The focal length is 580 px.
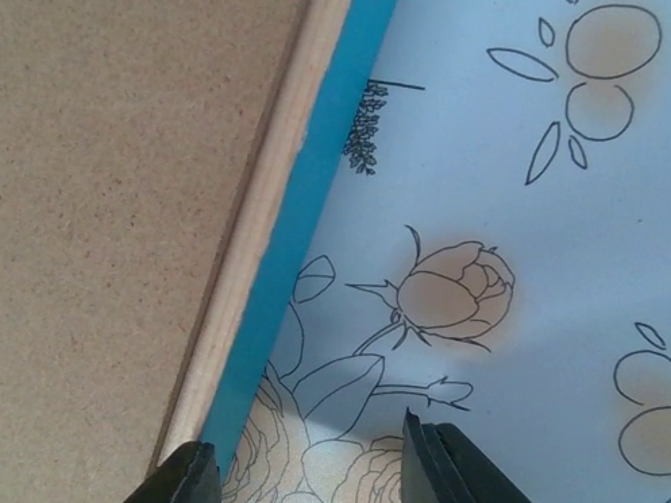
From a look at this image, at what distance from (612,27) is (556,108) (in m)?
0.014

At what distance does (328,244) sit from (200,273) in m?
0.032

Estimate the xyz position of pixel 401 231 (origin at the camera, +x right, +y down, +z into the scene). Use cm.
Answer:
(1.1, -0.3, 10.0)

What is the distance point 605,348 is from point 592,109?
37 mm

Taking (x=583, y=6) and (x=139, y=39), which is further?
(x=139, y=39)

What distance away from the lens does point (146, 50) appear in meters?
0.121

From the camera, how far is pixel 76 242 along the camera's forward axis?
129 mm

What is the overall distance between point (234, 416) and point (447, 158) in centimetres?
6.0

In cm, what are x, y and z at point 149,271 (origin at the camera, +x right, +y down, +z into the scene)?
(-4.1, 0.4, 12.4)

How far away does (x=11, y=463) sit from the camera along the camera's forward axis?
13.5 cm

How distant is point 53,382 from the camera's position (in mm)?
132

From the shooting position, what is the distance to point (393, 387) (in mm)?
103

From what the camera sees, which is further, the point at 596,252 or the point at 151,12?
the point at 151,12

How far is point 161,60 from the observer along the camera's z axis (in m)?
0.120

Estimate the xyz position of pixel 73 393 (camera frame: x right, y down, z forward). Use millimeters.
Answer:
(-61, 33, 130)

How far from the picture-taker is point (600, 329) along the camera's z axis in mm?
93

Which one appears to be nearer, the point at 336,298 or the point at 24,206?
the point at 336,298

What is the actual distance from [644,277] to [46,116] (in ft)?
0.409

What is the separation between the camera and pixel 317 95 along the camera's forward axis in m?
0.093

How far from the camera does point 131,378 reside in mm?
125
